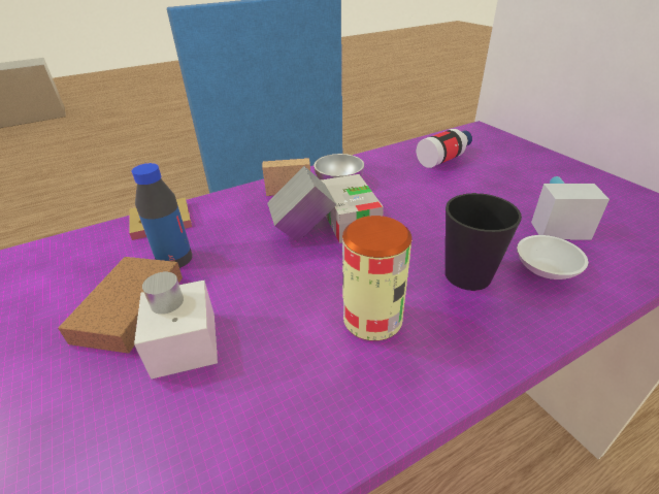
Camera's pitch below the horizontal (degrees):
37
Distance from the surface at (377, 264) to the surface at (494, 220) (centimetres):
21
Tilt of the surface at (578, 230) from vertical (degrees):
0
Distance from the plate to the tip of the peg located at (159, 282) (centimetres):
3
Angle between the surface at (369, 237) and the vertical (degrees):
90
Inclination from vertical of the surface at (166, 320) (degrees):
89
